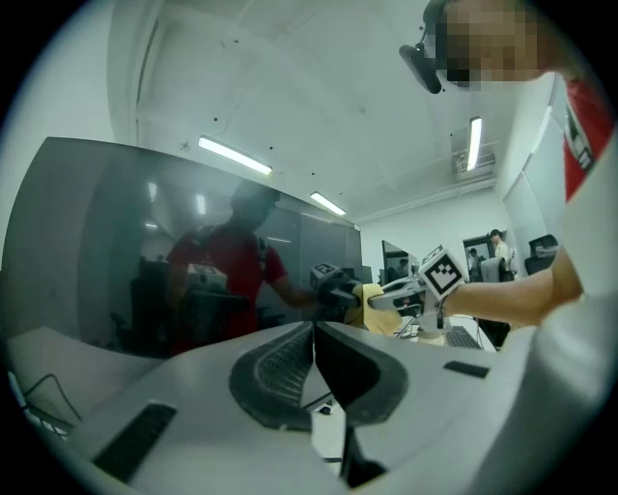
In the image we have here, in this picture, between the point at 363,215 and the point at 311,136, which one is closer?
the point at 311,136

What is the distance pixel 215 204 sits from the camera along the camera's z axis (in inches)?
6.47

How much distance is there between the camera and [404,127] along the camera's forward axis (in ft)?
6.09

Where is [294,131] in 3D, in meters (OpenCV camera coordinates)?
(-0.254, -1.979, 2.092)

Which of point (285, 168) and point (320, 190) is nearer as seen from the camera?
point (285, 168)

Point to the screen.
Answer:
[145, 252]

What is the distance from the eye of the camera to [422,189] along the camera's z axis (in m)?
3.04

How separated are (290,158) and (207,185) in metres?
3.02

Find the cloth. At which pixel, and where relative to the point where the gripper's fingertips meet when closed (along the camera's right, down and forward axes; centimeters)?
(380, 320), offset (14.7, 10.8, 17.1)

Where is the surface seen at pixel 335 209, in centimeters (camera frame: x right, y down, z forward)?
(61.4, -90.4, 339.9)

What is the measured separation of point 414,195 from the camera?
10.461 ft

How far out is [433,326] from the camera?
216 millimetres

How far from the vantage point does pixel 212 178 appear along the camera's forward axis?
0.523 feet

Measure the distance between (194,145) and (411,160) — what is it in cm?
437.7

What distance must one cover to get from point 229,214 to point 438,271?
0.33m

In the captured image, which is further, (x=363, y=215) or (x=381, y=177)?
(x=363, y=215)

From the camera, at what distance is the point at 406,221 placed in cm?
342.4

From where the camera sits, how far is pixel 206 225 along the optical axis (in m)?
0.16

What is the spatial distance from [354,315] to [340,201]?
413.8 cm
